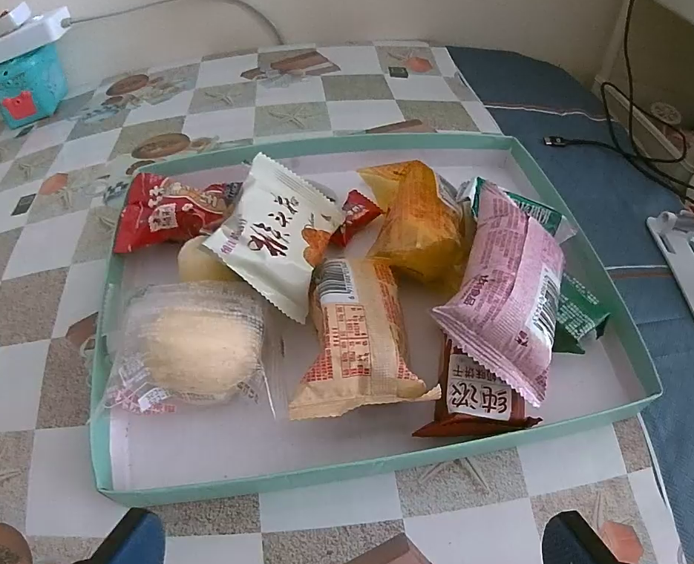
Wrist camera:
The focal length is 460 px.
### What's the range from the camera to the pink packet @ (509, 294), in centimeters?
roughly 18.4 cm

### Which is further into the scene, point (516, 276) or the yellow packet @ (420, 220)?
the yellow packet @ (420, 220)

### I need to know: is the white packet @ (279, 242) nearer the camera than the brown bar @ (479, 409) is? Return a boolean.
false

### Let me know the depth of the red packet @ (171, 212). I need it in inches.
roughly 10.0 in

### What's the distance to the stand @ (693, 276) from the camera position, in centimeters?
roughly 30.0 cm

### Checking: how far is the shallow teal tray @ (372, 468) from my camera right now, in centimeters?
roughly 18.7 cm

